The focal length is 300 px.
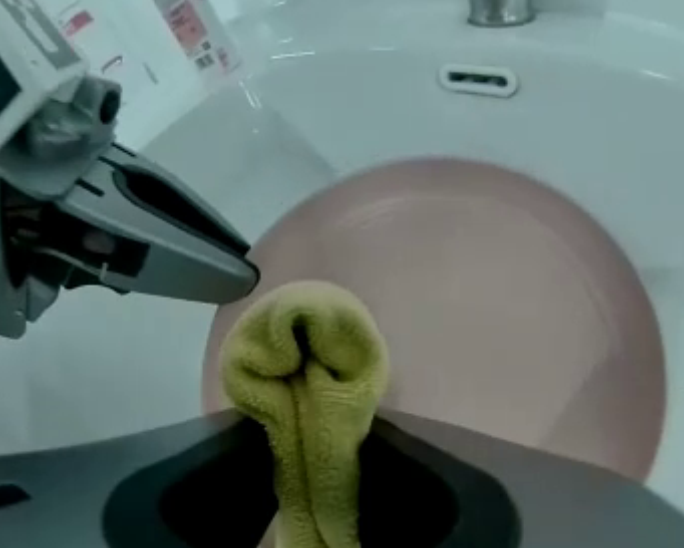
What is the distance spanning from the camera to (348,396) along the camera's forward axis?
0.082 meters

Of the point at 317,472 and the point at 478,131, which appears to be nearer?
the point at 317,472

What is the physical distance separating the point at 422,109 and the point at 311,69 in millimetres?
118

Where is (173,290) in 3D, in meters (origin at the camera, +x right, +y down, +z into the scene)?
(-0.079, 0.008, 0.129)

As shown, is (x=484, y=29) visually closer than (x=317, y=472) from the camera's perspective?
No

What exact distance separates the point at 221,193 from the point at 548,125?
34.2 cm

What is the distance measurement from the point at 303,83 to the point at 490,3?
0.595ft

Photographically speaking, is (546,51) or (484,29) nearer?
(546,51)

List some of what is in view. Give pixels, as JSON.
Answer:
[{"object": "folded yellow cloth", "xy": [305, 360]}]

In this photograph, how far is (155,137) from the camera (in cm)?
30.0

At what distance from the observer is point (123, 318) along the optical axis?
0.273 m

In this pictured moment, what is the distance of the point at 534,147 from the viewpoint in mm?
173

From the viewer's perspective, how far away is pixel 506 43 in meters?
0.151

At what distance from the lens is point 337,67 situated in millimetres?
233

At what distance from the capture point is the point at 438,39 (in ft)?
0.585

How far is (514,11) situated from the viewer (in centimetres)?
15.1

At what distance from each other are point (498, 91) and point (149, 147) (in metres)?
0.353

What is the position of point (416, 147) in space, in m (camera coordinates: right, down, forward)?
(0.062, -0.104, 0.238)
